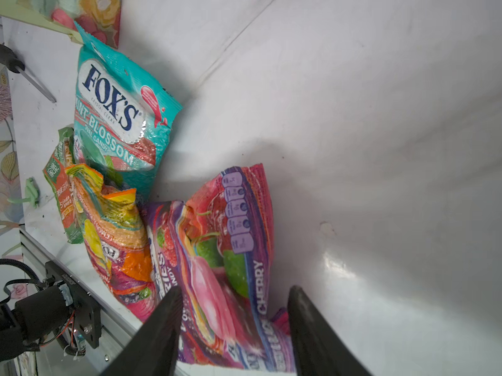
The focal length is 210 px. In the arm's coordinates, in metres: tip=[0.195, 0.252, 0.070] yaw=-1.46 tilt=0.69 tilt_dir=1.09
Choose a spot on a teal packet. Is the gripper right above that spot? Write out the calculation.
Teal packet: pixel (127, 110)
Where the gripper would land: (251, 278)
Offset right in the image ≈ -0.115 m
Offset up in the image ≈ 0.092 m
Image right, in the arm's axes = (cos(yaw), sin(yaw)) = (cos(-1.46), sin(-1.46)) = (0.111, -0.994)
Image up, in the arm's axes = (-sin(yaw), cos(yaw)) = (0.994, 0.111)
Move = offset right · image right + offset up · image up = -0.115 · (0.111, -0.994) + 0.092 · (0.994, 0.111) = (0.079, 0.125) m
Goal = tip + move = (0.195, 0.252) + (0.079, 0.125) = (0.274, 0.377) m
Length of the move = √(0.079² + 0.125²) = 0.148 m
Lined up (within 0.02 m)? 0.148 ≥ 0.02, so no
